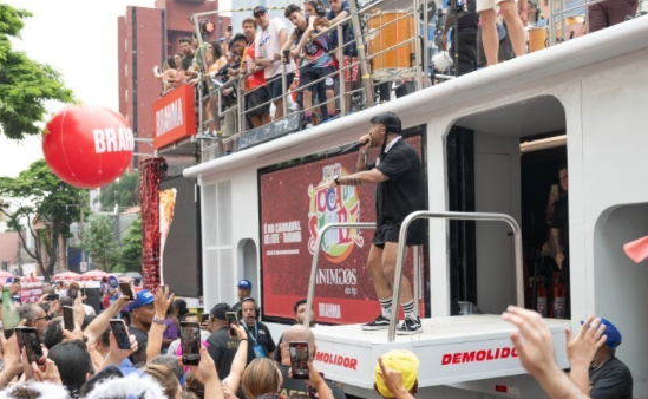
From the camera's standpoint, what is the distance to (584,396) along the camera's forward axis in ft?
7.15

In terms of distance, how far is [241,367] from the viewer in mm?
4969

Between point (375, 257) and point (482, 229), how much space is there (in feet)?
5.78

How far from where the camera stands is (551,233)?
9.14 meters

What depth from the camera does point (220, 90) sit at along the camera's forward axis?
13.7m

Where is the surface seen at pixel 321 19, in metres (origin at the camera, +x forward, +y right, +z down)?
(11.43, -0.03, -2.44)

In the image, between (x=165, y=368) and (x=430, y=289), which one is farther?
(x=430, y=289)

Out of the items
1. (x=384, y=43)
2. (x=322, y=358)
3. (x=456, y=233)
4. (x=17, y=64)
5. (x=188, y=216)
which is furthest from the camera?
(x=17, y=64)

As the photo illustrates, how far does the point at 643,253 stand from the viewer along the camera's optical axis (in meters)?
2.14

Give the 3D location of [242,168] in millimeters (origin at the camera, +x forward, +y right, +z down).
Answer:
(11713, -1140, -433)

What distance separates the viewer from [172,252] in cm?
1563

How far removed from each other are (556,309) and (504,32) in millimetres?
2996

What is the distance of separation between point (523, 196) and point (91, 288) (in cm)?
1063

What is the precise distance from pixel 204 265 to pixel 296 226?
10.5 feet

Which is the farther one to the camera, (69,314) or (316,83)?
(316,83)

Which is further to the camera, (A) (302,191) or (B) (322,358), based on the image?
(A) (302,191)

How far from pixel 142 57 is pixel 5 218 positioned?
23.1 m

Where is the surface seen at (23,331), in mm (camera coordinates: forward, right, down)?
(3975, -1443, 632)

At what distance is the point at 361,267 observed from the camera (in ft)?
29.2

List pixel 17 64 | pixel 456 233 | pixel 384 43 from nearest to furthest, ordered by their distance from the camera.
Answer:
1. pixel 456 233
2. pixel 384 43
3. pixel 17 64

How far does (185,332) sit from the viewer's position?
4284 millimetres

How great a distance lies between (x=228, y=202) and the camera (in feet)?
40.9

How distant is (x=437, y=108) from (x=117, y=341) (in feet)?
13.8
